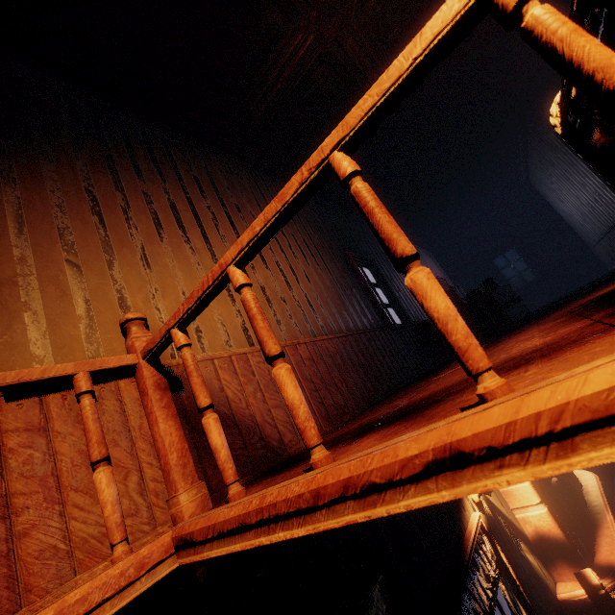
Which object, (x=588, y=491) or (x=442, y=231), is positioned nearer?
(x=588, y=491)

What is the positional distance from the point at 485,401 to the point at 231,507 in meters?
0.89

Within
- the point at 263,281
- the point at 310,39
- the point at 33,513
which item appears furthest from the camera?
the point at 310,39

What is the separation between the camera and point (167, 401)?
5.44 feet

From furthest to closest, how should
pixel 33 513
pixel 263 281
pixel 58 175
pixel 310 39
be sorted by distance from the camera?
1. pixel 310 39
2. pixel 263 281
3. pixel 58 175
4. pixel 33 513

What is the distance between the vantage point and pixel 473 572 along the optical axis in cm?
282

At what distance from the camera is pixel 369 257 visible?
6215 mm

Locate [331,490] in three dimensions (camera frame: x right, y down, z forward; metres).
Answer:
(0.06, 0.47, 0.79)

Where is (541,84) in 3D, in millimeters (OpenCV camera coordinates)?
(4789, -4572, 6293)

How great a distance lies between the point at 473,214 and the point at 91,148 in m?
12.2

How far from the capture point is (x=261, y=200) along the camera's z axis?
13.7ft

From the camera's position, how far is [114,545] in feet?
4.05

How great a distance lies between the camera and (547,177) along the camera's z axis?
8.52 meters

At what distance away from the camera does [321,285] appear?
4012mm

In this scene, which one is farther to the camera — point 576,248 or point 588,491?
point 576,248

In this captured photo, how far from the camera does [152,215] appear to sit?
2.56 m

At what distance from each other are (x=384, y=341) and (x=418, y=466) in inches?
149

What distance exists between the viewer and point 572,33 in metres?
0.62

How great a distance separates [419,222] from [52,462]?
10297 millimetres

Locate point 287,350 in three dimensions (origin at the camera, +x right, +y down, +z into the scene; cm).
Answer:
(-18, 38, 276)

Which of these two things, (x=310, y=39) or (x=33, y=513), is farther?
(x=310, y=39)

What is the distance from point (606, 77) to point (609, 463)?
27.9ft

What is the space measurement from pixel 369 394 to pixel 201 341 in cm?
192
